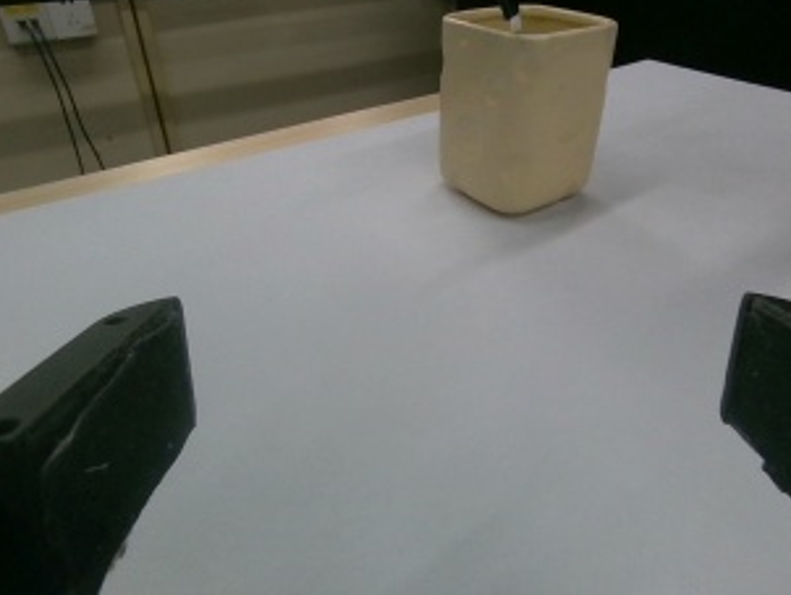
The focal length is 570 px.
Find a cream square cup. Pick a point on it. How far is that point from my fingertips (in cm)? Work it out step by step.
Where the fingertips would meet: pixel (450, 318), depth ~ 11.4 cm
Cream square cup: pixel (525, 77), depth ~ 30.3 cm
Ahead = object depth - fingertip depth = 30.3 - 11.4 = 18.9 cm
Right of the fingertips ~ 5.6 cm
Down from the fingertips ~ -11.6 cm
Total distance = sqrt(ahead**2 + right**2 + down**2) = sqrt(18.9**2 + 5.6**2 + (-11.6)**2) = 22.9 cm
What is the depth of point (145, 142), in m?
1.425
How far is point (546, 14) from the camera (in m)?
0.363
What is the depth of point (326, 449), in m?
0.212
